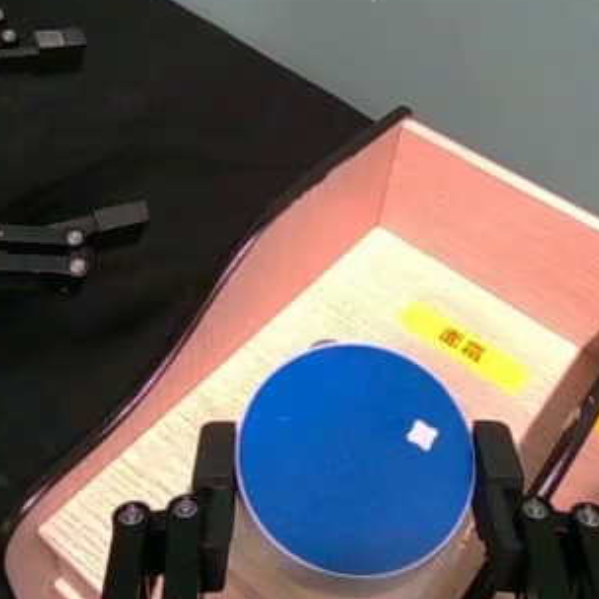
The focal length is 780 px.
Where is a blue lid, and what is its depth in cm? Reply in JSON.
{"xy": [355, 467], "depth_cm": 15.1}
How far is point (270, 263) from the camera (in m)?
0.256
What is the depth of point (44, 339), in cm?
36.1
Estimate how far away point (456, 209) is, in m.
0.291
